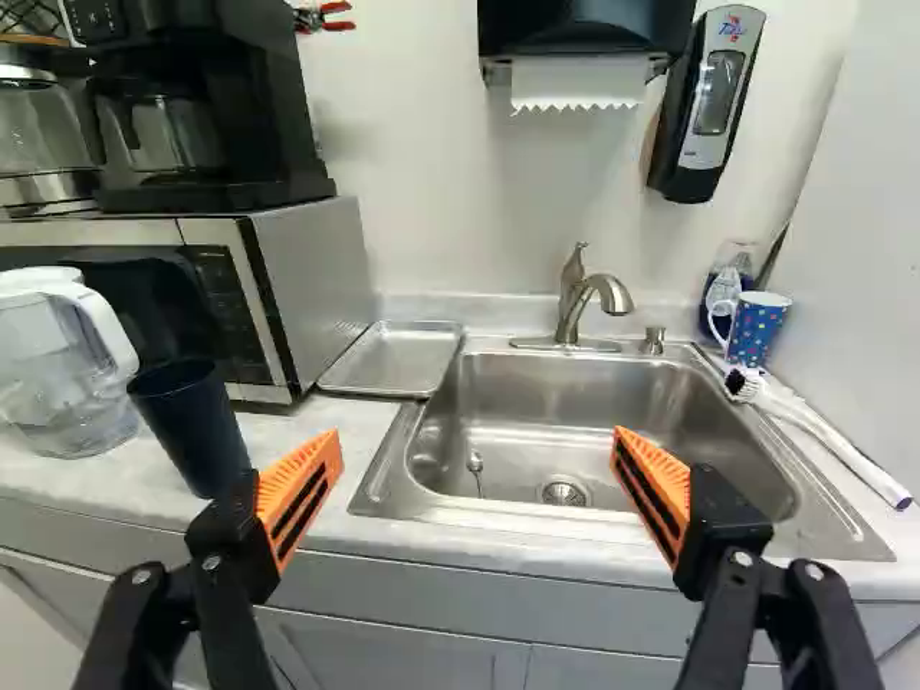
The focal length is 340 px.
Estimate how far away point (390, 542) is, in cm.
36.5
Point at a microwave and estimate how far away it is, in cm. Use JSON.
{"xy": [263, 293], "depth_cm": 44.8}
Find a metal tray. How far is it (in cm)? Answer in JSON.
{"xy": [400, 358], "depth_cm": 68.1}
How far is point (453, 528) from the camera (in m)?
0.374
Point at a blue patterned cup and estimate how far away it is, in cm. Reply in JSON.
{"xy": [758, 315], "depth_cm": 59.8}
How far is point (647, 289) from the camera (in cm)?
76.9
